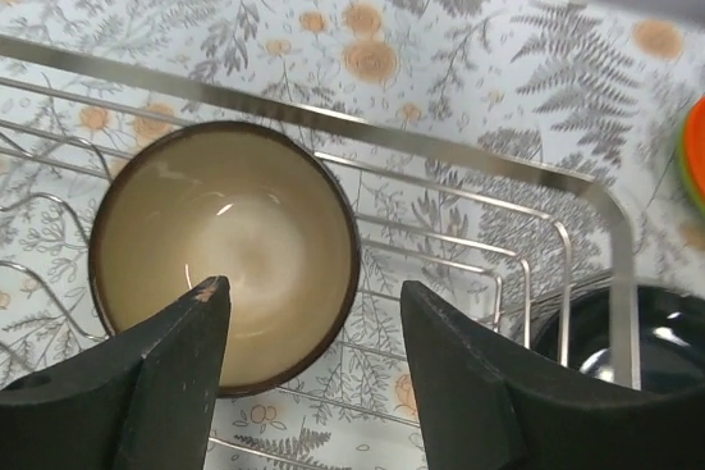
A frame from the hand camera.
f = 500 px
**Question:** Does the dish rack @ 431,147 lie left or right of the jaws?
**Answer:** right

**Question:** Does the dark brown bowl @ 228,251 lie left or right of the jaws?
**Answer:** left

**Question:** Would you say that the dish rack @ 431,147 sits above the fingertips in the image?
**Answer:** yes

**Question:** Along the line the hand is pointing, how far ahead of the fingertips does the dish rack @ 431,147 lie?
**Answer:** 80mm

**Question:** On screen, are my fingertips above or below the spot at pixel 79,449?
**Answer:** above

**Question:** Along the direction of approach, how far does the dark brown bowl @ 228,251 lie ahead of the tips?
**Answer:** 51mm

